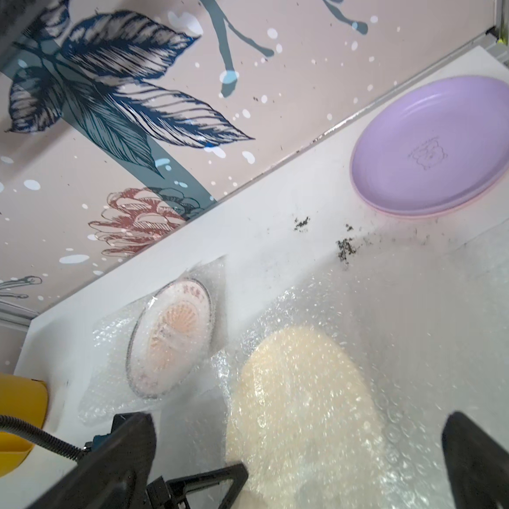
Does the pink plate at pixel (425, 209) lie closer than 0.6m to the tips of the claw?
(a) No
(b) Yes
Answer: (b)
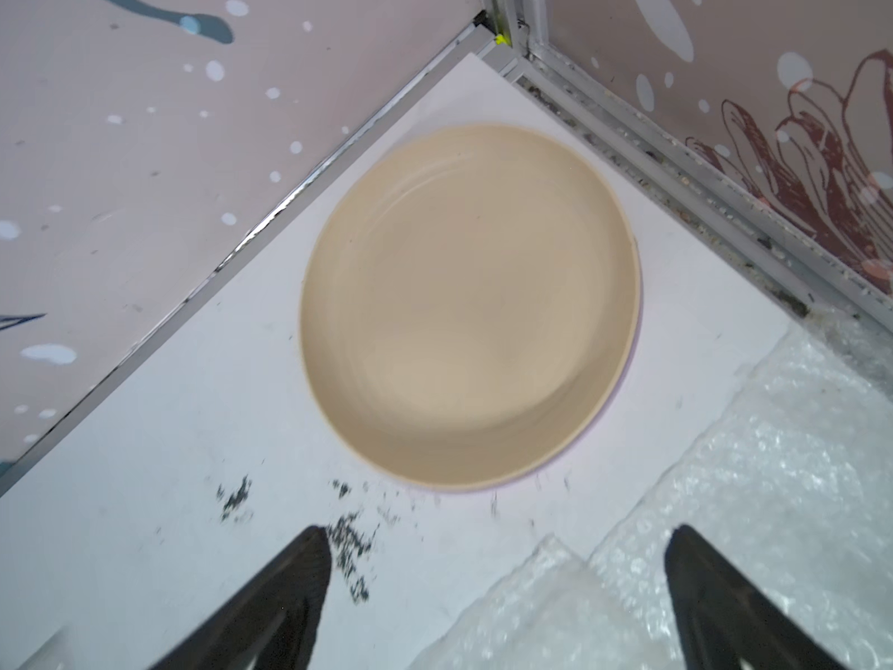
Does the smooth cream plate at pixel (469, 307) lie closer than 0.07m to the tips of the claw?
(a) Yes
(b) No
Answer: (b)
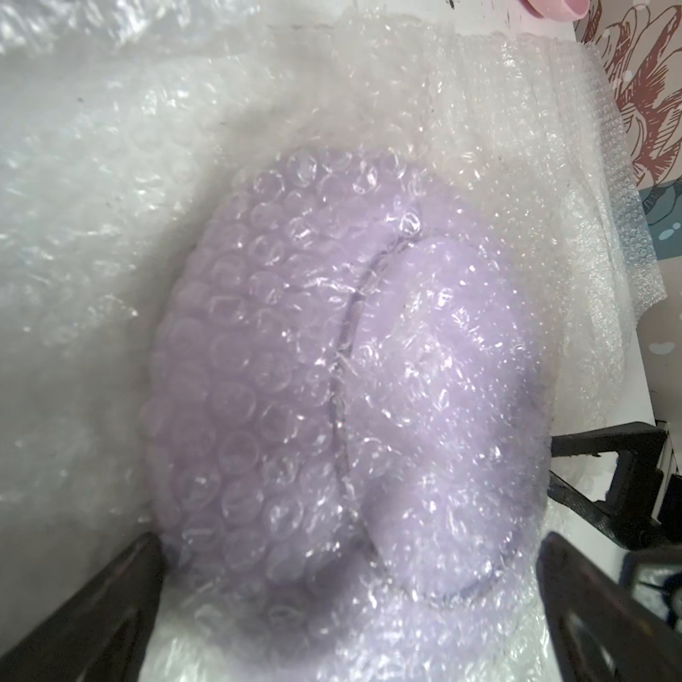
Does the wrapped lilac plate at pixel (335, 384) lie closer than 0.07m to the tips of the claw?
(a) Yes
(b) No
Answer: (a)
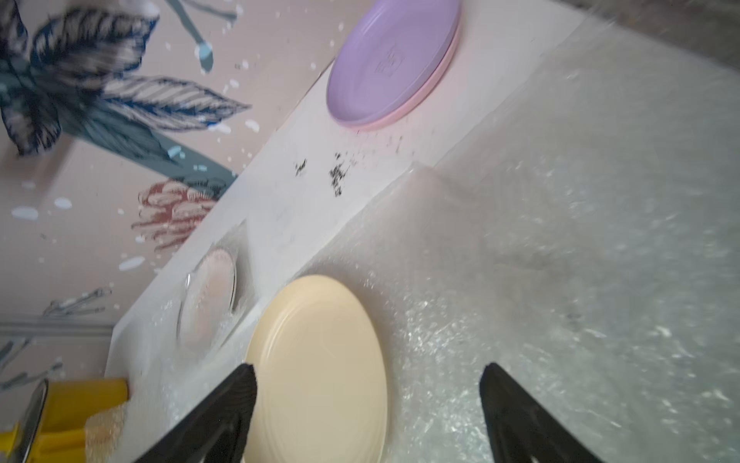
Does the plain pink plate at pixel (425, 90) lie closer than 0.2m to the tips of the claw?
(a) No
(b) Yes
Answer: (a)
